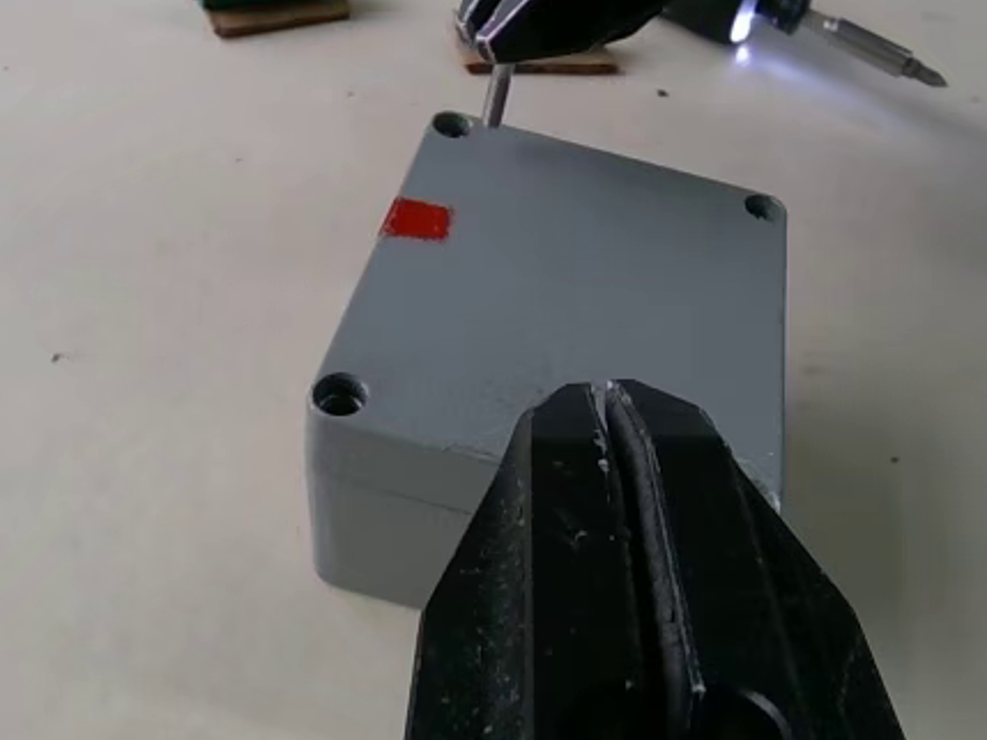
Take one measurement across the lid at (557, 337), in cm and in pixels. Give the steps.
Real size ~ 6.8 cm
Endpoints: (357, 285), (780, 395)
Size in the image = sqrt((780 - 357)**2 + (395 - 285)**2) = 437 px
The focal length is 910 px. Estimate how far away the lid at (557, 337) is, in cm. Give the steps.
Distance = focal length * real size / size in the image = 910 * 6.8 / 437 = 14.2 cm
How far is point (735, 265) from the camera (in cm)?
15.8
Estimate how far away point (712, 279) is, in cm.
15.4
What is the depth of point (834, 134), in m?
0.291
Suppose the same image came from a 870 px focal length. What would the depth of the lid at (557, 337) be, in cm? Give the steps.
Distance = focal length * real size / size in the image = 870 * 6.8 / 437 = 13.5 cm
